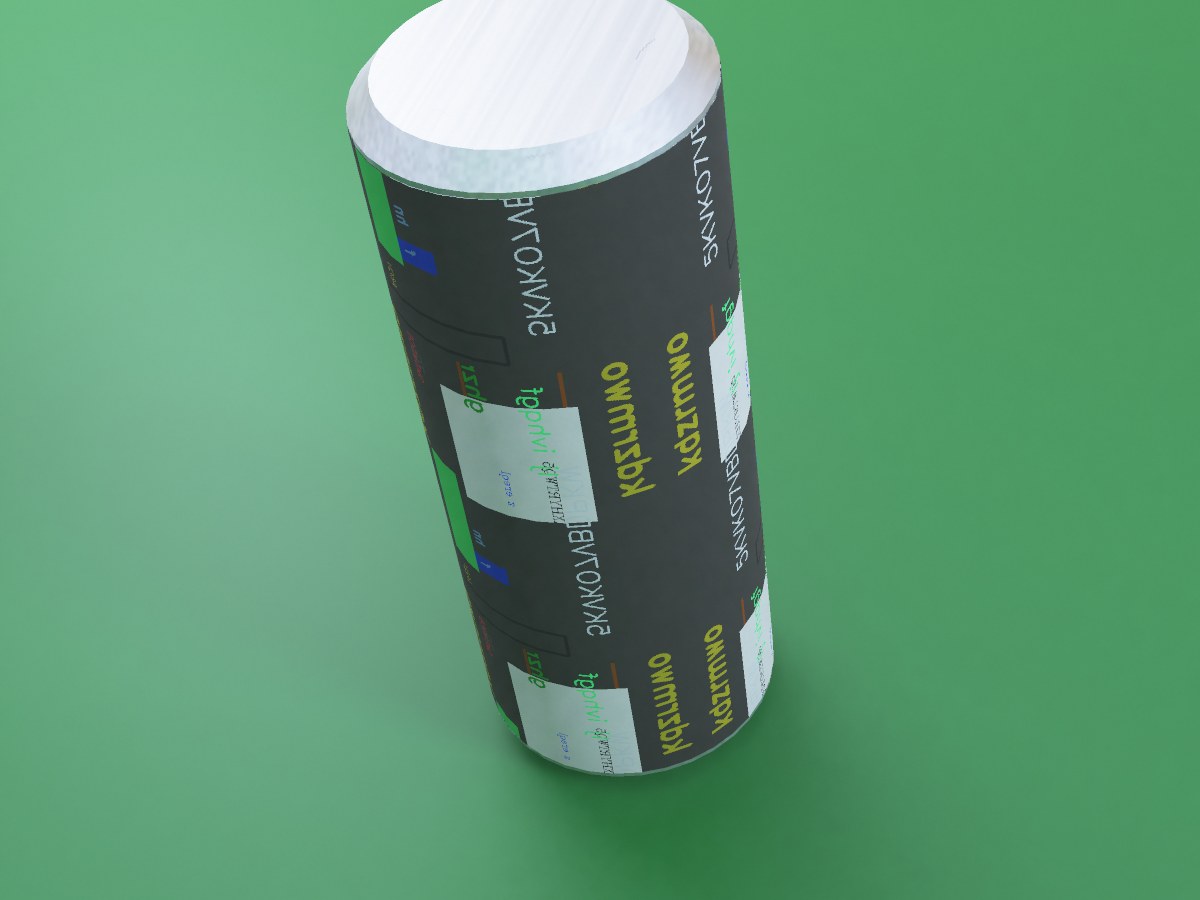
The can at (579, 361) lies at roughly 10.2 in from the camera.
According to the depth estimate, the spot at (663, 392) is 10.6 in from the camera.
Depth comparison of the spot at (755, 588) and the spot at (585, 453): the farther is the spot at (755, 588).
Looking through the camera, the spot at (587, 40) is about 10.1 in away.
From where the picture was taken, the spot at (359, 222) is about 18.3 in away.
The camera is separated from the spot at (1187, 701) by 12.9 in.
